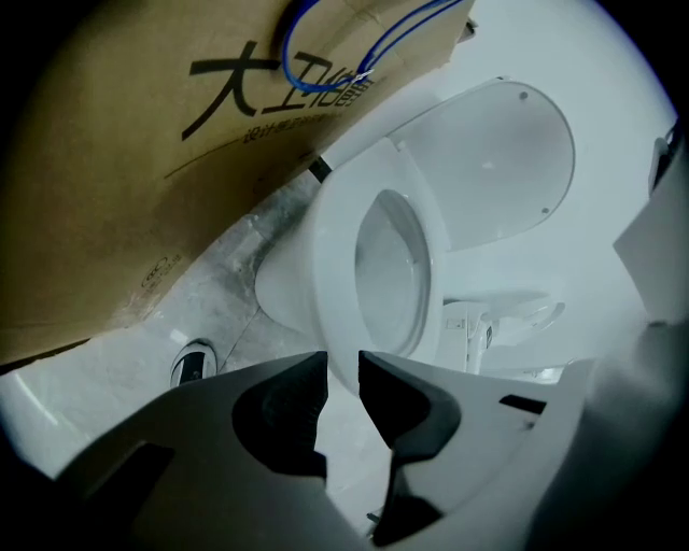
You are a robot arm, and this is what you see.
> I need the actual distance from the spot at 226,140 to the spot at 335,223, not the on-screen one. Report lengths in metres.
0.144
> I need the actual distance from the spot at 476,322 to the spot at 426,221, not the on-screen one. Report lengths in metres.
0.755
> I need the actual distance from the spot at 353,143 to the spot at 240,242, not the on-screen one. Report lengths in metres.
0.535
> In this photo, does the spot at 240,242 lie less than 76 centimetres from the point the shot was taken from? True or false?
True.
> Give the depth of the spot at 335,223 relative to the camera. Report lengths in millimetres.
160
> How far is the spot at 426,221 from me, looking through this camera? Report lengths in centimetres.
33.9
